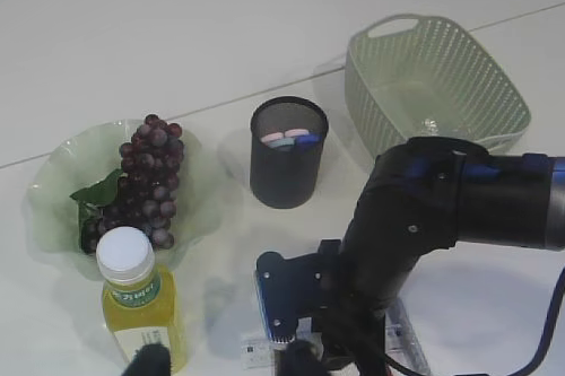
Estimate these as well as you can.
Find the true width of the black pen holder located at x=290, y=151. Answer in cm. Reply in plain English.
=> From the image, the width of the black pen holder located at x=290, y=151 is estimated at 7.5 cm.
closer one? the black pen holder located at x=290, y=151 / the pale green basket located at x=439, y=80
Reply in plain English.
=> Between the black pen holder located at x=290, y=151 and the pale green basket located at x=439, y=80, the one more in the foreground is the black pen holder.
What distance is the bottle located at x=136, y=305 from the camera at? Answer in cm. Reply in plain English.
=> The distance between the lens and the bottle located at x=136, y=305 is 43.3 cm.
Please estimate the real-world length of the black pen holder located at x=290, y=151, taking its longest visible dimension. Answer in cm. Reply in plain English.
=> The overall length of the black pen holder located at x=290, y=151 works out to 12.8 cm.
